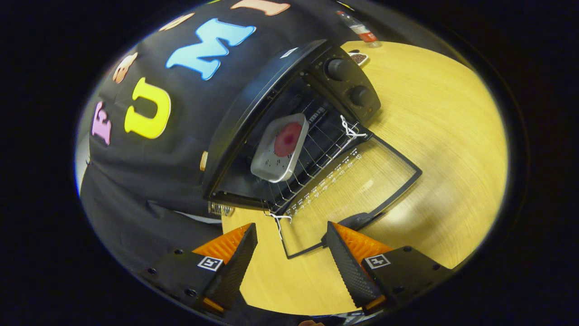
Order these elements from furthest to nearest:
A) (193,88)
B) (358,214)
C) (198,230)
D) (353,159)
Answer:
(198,230)
(193,88)
(353,159)
(358,214)

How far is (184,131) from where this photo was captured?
50.3 cm

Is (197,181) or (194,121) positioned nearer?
(194,121)

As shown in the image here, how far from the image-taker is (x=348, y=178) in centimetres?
24.2

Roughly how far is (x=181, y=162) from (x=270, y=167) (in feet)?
1.931

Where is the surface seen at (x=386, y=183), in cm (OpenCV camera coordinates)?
(13.9, 3.0, 18.5)

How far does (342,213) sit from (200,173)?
28.02 inches

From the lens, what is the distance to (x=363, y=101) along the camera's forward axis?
17.7 cm

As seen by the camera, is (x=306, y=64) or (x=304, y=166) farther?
(x=304, y=166)

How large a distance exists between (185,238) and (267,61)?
992mm

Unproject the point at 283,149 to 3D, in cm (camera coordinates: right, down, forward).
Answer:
(-2.0, -3.7, 29.0)

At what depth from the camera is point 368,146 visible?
23.7 centimetres

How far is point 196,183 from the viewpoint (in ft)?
2.198

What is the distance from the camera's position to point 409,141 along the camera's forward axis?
17.6 cm

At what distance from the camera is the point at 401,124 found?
0.641 feet

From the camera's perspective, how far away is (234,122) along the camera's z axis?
196 mm

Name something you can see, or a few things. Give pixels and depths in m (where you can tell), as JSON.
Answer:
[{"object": "door handle", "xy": [357, 220], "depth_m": 0.190}, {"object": "wooden worktop", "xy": [443, 150]}, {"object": "toaster oven", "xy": [259, 103], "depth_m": 0.157}, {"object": "pale square tray", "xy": [280, 147], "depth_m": 0.301}, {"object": "wire rack", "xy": [316, 158]}, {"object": "bottle", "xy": [362, 31]}]

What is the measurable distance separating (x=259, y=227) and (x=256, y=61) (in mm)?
695
